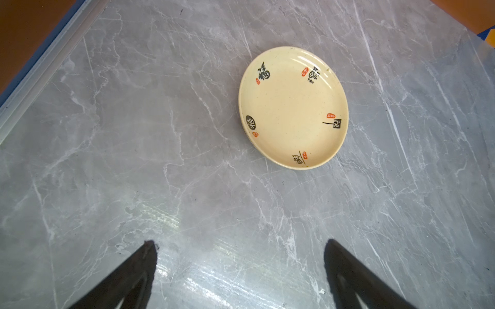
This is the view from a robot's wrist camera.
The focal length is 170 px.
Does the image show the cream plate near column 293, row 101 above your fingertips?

yes

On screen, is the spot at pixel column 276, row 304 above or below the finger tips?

below

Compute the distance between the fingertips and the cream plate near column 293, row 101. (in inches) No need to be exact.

8 in

